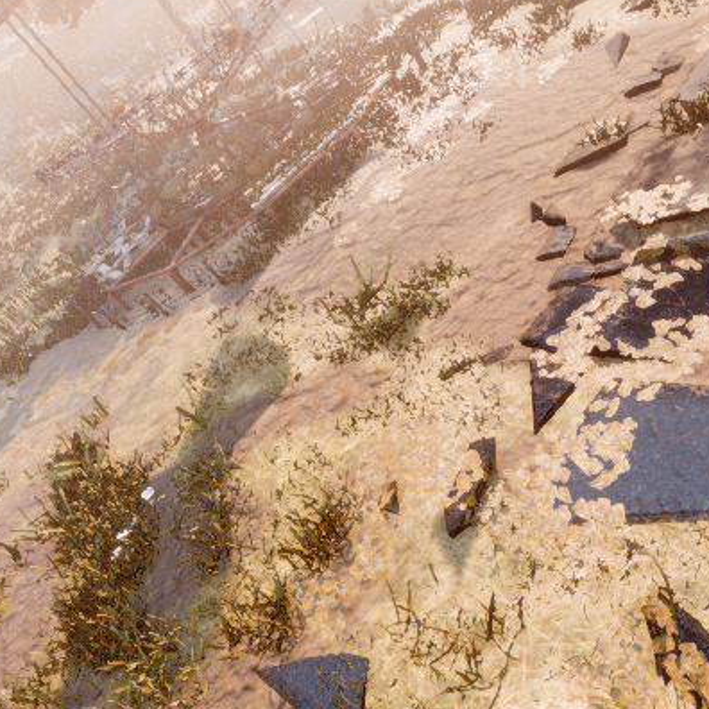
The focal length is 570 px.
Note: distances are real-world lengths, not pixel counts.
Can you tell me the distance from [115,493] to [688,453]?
8.40 metres

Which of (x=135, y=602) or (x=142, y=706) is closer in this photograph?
(x=142, y=706)

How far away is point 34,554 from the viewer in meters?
10.4

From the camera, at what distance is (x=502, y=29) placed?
623 inches

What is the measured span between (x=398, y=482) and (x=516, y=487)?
4.50 feet

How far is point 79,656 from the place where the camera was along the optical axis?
7.74 m

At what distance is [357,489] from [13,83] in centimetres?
7111

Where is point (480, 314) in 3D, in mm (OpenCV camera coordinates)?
(1874, -592, 8350)

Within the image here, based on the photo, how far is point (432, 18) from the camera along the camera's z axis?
21320 millimetres

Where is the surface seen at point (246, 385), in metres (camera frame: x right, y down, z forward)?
(-1.89, 0.55, 10.22)

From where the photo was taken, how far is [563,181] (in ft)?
31.2

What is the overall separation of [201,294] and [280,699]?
1089cm

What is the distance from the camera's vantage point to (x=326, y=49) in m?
26.2

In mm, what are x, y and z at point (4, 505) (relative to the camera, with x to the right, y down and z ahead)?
(-7497, 3254, 12657)

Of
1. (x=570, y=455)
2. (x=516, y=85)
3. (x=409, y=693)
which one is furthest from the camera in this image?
(x=516, y=85)

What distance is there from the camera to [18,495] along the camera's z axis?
12604mm

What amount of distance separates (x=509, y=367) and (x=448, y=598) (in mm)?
2998

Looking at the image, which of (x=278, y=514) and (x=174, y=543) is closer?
(x=278, y=514)

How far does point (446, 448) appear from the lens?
6.56 meters

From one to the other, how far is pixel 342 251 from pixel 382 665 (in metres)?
8.13

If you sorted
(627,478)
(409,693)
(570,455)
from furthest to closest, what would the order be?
1. (570,455)
2. (627,478)
3. (409,693)

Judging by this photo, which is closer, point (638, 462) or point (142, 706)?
point (638, 462)

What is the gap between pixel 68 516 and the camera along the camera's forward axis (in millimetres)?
9992
